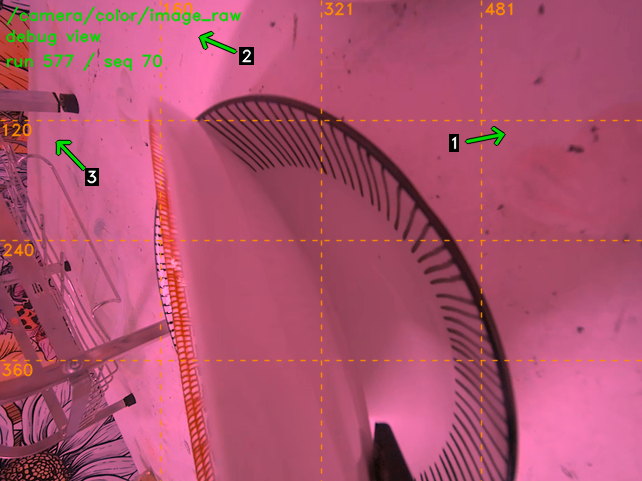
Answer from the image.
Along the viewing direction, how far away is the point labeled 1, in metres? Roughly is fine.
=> approx. 0.10 m
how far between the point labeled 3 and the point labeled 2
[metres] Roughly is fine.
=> approx. 0.33 m
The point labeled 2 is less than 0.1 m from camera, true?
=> no
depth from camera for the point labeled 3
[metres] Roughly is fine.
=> approx. 0.41 m
